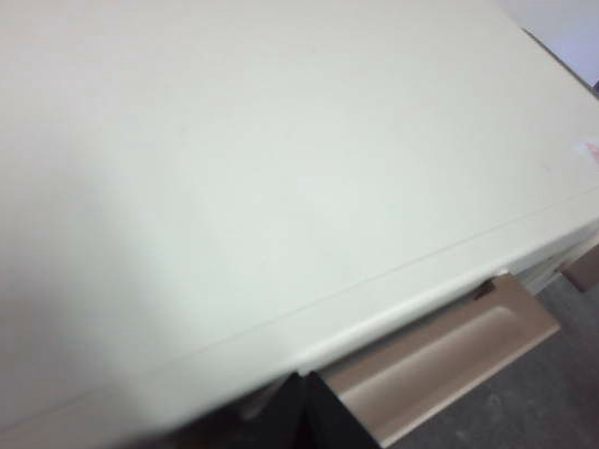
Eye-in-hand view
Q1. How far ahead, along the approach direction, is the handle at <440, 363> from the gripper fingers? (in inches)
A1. 1.0 inches

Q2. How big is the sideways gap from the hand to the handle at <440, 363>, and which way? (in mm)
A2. right by 40 millimeters

